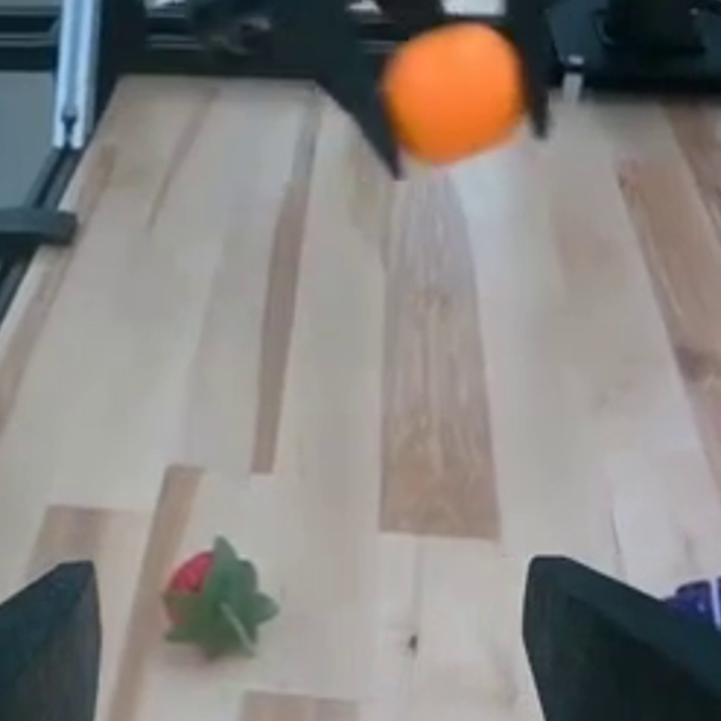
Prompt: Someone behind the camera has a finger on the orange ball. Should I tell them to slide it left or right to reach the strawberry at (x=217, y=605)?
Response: left

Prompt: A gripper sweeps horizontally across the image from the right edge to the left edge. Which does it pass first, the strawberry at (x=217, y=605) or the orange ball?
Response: the orange ball

